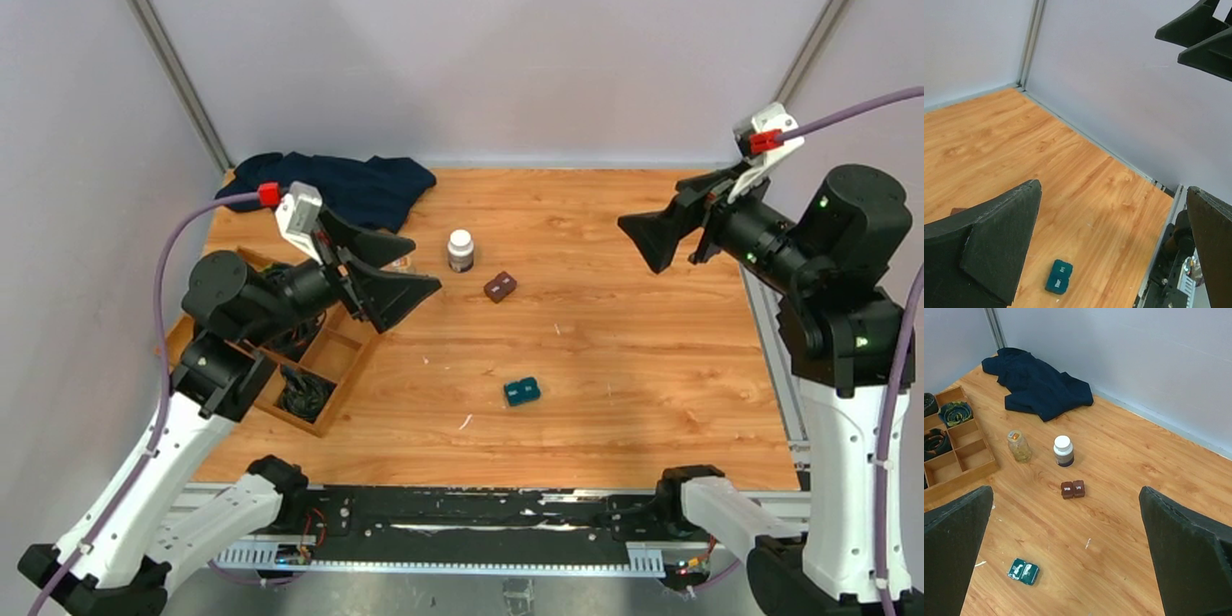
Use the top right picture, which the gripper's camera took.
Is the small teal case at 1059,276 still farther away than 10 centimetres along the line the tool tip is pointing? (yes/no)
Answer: No.
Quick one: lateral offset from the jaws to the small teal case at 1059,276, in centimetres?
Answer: 10.5 centimetres to the left.
